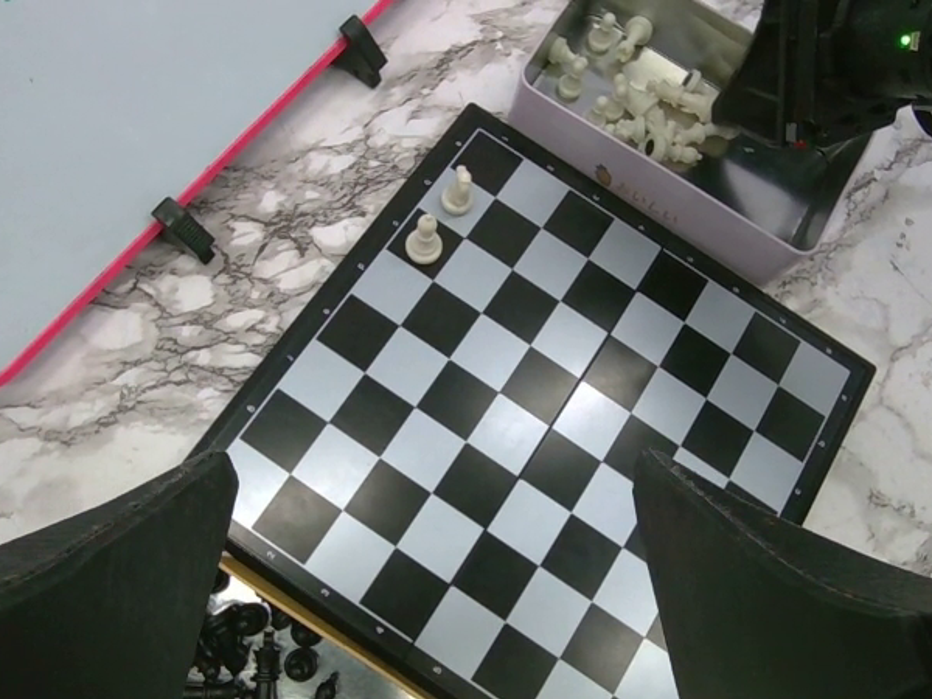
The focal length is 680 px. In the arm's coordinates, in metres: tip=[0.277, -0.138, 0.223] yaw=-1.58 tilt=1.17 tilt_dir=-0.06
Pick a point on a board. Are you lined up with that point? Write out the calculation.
Board: at (11, 120)
Going straight down, the gripper lands at: (402, 533)
Gap right in the image ≈ -0.177 m
Gap up in the image ≈ 0.169 m
Image right, in the arm's axes = (cos(yaw), sin(yaw)) = (cos(-1.58), sin(-1.58)) = (-0.009, -1.000)
Image up, in the arm's axes = (-sin(yaw), cos(yaw)) = (1.000, -0.009)
Move = gap right × image right + gap up × image up = -0.177 × (-0.009, -1.000) + 0.169 × (1.000, -0.009) = (0.171, 0.175) m
New position = tip + move = (0.277, -0.138) + (0.171, 0.175) = (0.448, 0.037) m
Length of the move = √(0.171² + 0.175²) = 0.245 m
Lined up (within 0.02 m)? 0.245 ≥ 0.02, so no
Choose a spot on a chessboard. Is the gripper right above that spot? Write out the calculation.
Chessboard: at (455, 403)
Going straight down, the gripper lands at: (402, 533)
Gap right in the image ≈ 0.026 m
Gap up in the image ≈ 0.066 m
Image right, in the arm's axes = (cos(yaw), sin(yaw)) = (cos(-1.58), sin(-1.58)) = (-0.009, -1.000)
Image up, in the arm's axes = (-sin(yaw), cos(yaw)) = (1.000, -0.009)
Move = gap right × image right + gap up × image up = 0.026 × (-0.009, -1.000) + 0.066 × (1.000, -0.009) = (0.066, -0.027) m
New position = tip + move = (0.277, -0.138) + (0.066, -0.027) = (0.343, -0.165) m
Length of the move = √(0.066² + (-0.027)²) = 0.071 m
Lined up (within 0.02 m)? 0.071 ≥ 0.02, so no
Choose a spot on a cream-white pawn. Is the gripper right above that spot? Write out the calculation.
Cream-white pawn: at (423, 247)
Going straight down, the gripper lands at: (402, 533)
Gap right in the image ≈ 0.007 m
Gap up in the image ≈ 0.147 m
Image right, in the arm's axes = (cos(yaw), sin(yaw)) = (cos(-1.58), sin(-1.58)) = (-0.009, -1.000)
Image up, in the arm's axes = (-sin(yaw), cos(yaw)) = (1.000, -0.009)
Move = gap right × image right + gap up × image up = 0.007 × (-0.009, -1.000) + 0.147 × (1.000, -0.009) = (0.147, -0.008) m
New position = tip + move = (0.277, -0.138) + (0.147, -0.008) = (0.424, -0.146) m
Length of the move = √(0.147² + (-0.008)²) = 0.147 m
Lined up (within 0.02 m)? 0.147 ≥ 0.02, so no
